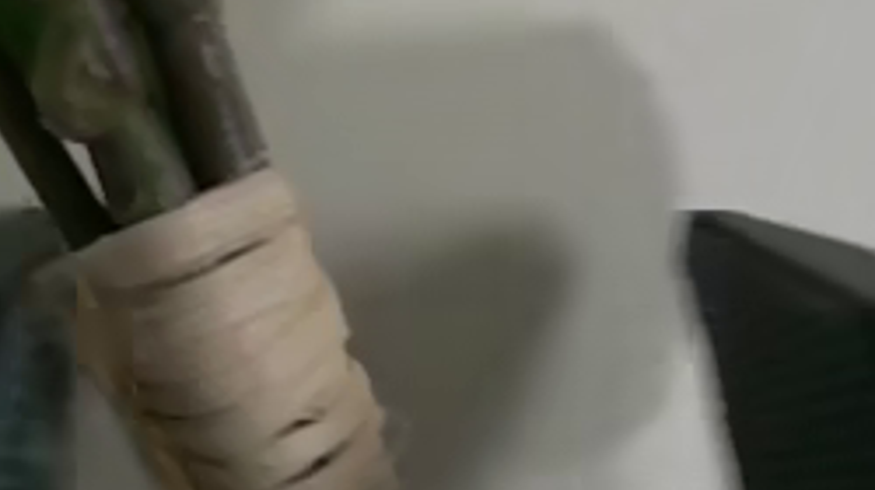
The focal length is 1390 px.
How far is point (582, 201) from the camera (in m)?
0.114
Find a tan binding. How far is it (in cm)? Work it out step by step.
Position in the image: (232, 365)
Edge pixels: (131, 435), (347, 327)
Span in pixels = sqrt((347 - 131)**2 + (435 - 327)**2) = 241 px
True span ~ 1.6 cm
Depth = focal length * true span / span in pixels = 1390 * 1.6 / 241 = 9.2 cm
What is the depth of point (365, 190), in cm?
11.2
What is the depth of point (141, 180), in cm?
8.8
